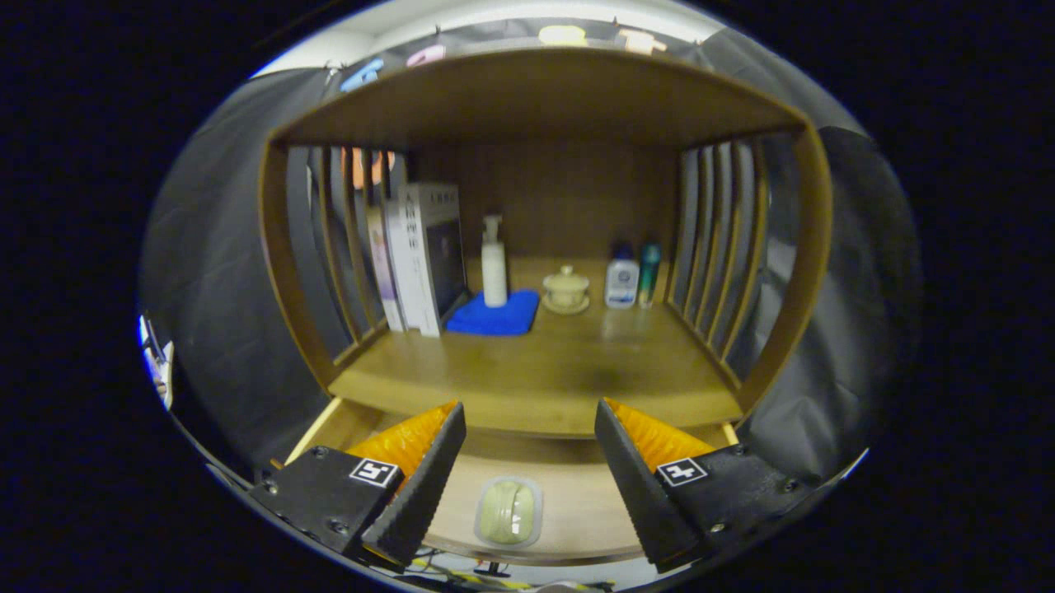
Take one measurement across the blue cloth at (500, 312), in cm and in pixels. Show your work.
Real size ≈ 13.9 cm
Endpoints: (454, 312), (535, 312)
Size in pixels = 535 − 454 = 81 px
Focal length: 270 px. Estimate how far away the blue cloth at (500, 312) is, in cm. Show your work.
Depth = focal length × real size ÷ size in pixels = 270 × 13.9 ÷ 81 = 46.3 cm
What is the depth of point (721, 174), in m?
0.26
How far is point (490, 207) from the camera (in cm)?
47.9
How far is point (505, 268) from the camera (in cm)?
53.5
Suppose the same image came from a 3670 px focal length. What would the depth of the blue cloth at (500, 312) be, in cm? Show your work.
Depth = focal length × real size ÷ size in pixels = 3670 × 13.9 ÷ 81 = 629.8 cm
